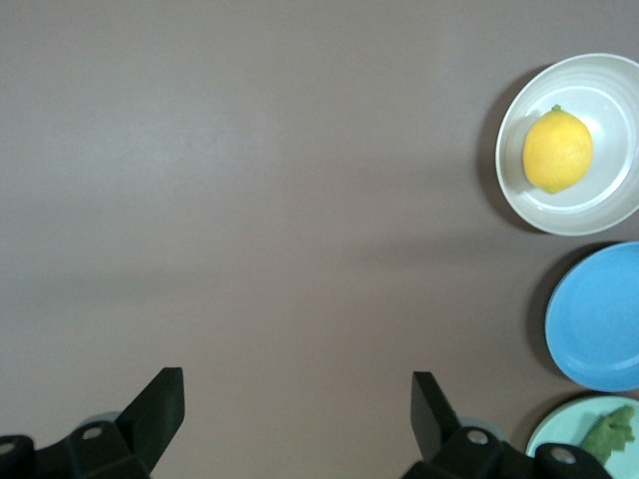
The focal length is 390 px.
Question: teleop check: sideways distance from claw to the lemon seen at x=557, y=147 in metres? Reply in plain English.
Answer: Should be 0.250 m to the right.

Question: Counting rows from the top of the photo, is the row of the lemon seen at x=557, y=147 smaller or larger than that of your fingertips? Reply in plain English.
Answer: The row number is smaller for the lemon seen at x=557, y=147.

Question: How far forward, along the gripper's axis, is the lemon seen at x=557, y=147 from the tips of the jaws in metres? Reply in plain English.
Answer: 0.242 m along the approach axis.

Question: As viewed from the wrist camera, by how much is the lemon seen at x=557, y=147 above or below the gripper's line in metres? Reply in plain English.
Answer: Looks like 0.141 m up.

